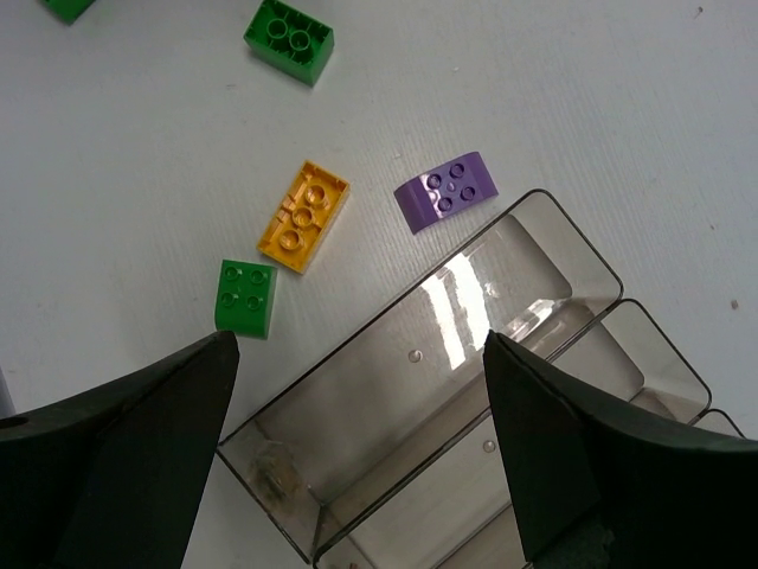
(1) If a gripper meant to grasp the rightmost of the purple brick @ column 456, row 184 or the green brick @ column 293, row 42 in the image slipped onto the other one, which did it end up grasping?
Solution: The green brick.
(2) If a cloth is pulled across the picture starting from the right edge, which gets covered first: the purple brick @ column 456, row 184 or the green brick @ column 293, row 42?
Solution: The purple brick.
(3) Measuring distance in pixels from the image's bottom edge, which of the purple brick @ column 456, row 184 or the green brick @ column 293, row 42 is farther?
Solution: The green brick.
